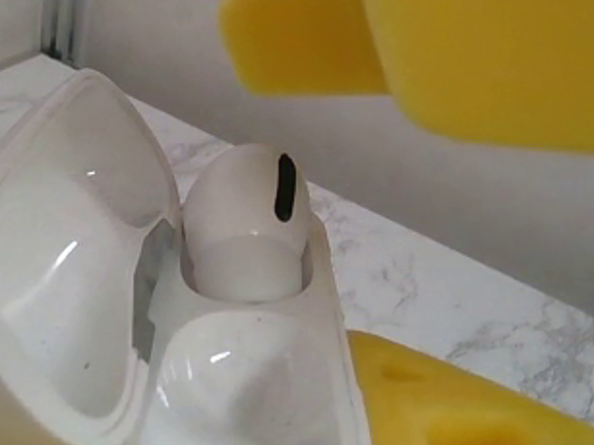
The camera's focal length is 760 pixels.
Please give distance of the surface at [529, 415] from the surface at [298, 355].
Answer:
2.1 cm
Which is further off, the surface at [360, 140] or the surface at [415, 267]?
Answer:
the surface at [360, 140]
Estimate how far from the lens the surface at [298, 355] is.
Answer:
7.1 cm
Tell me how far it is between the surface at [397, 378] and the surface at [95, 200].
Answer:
3.5 cm
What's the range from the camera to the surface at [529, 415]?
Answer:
6.9 cm
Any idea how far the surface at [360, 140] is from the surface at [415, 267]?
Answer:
16.1 cm
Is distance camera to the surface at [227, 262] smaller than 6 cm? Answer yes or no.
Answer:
no
